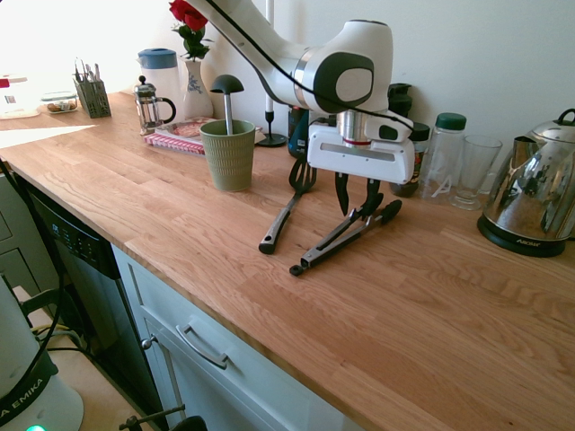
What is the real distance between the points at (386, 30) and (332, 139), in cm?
19.2
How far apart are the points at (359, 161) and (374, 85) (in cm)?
13.5
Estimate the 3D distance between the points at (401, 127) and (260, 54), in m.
0.25
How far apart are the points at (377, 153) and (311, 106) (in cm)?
15.9
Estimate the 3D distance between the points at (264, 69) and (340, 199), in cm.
28.3
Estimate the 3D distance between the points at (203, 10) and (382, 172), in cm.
37.7
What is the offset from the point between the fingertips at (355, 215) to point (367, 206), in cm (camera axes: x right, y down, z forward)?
1.6, -1.7, -3.6
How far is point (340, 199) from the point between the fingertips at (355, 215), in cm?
4.4
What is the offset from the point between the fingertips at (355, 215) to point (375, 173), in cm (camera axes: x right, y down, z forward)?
2.0, -7.4, -8.1
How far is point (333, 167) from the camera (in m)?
0.67
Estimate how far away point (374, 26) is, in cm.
51.9
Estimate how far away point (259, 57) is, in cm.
54.8
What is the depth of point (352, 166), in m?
0.65
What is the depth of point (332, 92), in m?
0.50
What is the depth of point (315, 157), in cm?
68.5
